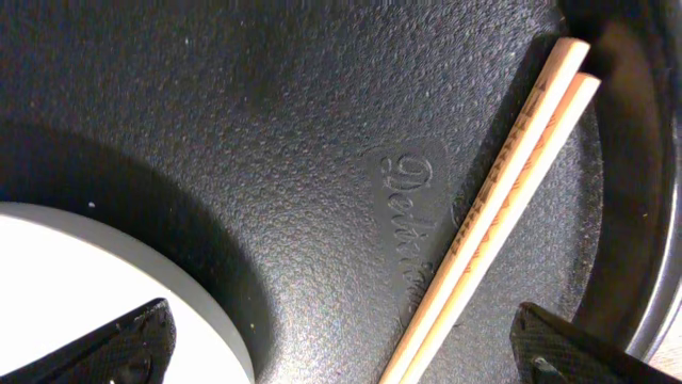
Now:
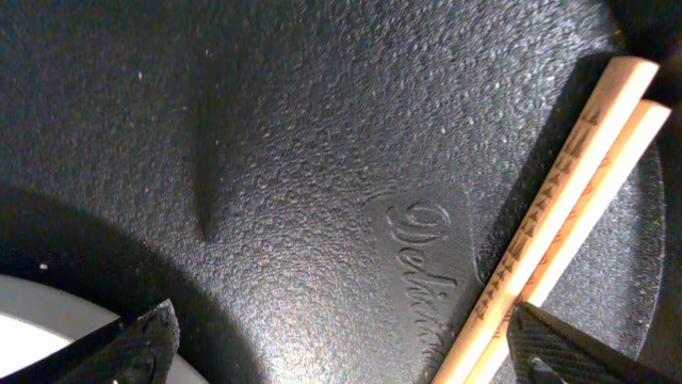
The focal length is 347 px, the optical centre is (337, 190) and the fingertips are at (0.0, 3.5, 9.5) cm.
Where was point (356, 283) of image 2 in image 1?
[353, 224]
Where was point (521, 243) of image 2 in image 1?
[488, 188]
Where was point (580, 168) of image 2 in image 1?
[532, 126]
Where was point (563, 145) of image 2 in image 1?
[521, 108]
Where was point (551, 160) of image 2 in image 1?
[512, 121]
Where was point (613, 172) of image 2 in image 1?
[558, 131]
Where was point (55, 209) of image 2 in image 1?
[106, 154]
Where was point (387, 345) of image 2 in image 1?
[378, 281]
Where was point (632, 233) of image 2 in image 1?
[577, 185]
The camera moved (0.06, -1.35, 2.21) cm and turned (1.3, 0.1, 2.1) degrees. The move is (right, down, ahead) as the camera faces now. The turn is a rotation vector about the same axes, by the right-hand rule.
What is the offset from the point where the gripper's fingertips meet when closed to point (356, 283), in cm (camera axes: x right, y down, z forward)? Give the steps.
Match in image 1: (353, 224)
Lens distortion: small
With the camera's turn undone = (353, 224) rotated by (-1.3, -0.1, -2.1) degrees = (354, 231)
Shift in y = 231 − 283 = -52 px
Pixels from centre = 231 − 190 = 41 px
Depth = (focal length × move down − pixels from centre × move ahead) / shift = (347 × (-1.35) − 41 × 2.21) / (-52) = (-468.45 − 90.61) / (-52) = -559.06 / (-52) = 10.8 cm
Right of the camera = (x − centre x) × depth / focal length = (356 − 337) × 10.8 / 347 = 0.6 cm
Down from the camera = (y − centre y) × depth / focal length = (283 − 190) × 10.8 / 347 = 2.9 cm
Offset = (right, down, depth) − fingertips = (0.6, 2.9, 10.8) − (0.0, 3.5, 9.5) = (0.6, -0.6, 1.3) cm
Between the fingers? maybe
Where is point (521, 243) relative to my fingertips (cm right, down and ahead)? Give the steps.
Match in image 1: (488, 188)
Lens distortion: small
With the camera's turn undone = (488, 188) rotated by (-1.3, -0.1, -2.1) degrees = (487, 190)
Shift in y = 190 − 243 = -53 px
Pixels from centre = 190 − 190 = 0 px
Depth = (focal length × move down − pixels from centre × move ahead) / shift = (347 × (-1.35) − 0 × 2.21) / (-53) = (-468.45 − 0) / (-53) = -468.45 / (-53) = 8.8 cm
Right of the camera = (x − centre x) × depth / focal length = (521 − 337) × 8.8 / 347 = 4.7 cm
Down from the camera = (y − centre y) × depth / focal length = (243 − 190) × 8.8 / 347 = 1.3 cm
Offset = (right, down, depth) − fingertips = (4.7, 1.3, 8.8) − (0.0, 3.5, 9.5) = (4.7, -2.2, -0.7) cm
Between the fingers? no
